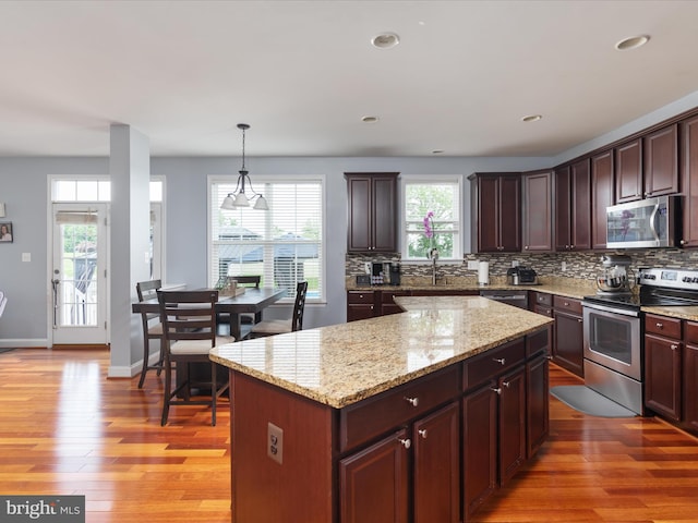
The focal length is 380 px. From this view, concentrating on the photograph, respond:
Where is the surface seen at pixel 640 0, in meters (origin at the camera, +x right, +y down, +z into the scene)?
(1.57, -1.40, 2.07)

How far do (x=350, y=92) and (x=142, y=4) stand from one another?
5.22 feet

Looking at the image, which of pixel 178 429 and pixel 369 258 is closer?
pixel 178 429

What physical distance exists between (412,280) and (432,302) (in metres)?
2.25

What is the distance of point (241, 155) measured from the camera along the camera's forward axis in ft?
17.2

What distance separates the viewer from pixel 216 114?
12.2 feet

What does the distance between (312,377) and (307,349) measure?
0.40 metres

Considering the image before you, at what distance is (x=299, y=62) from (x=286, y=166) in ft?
8.89

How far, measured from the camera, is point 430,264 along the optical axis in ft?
17.7

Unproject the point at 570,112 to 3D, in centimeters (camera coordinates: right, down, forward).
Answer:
(214, -144, 371)

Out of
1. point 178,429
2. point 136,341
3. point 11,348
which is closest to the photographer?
point 178,429

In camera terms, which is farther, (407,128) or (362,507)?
(407,128)

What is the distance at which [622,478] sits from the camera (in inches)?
85.4

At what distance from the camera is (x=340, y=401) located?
1.04 m

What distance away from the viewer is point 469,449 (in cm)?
164

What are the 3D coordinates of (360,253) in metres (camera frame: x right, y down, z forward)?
(0.16, -0.11, 5.31)

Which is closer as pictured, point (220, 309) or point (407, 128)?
point (220, 309)

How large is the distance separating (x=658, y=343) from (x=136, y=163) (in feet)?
16.7

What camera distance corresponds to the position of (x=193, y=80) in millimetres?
2984

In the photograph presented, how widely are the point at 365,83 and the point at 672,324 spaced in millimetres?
2857

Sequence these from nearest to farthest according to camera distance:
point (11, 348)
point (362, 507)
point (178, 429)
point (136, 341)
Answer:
point (362, 507), point (178, 429), point (136, 341), point (11, 348)

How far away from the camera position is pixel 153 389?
3699 millimetres

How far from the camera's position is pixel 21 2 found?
208 cm
